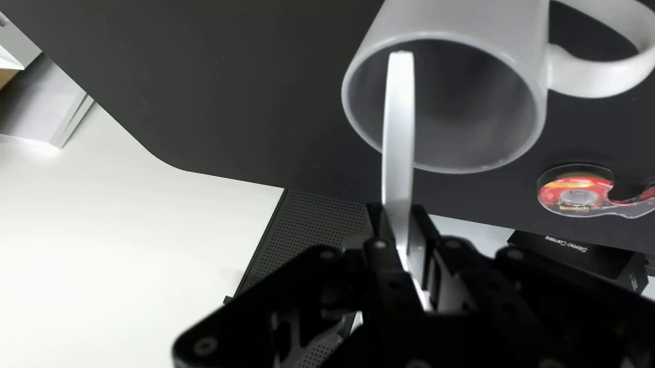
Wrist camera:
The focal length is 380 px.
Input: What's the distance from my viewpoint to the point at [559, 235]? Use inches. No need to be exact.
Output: 18
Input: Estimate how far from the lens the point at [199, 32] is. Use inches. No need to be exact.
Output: 14
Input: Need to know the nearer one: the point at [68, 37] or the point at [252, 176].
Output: point at [68, 37]
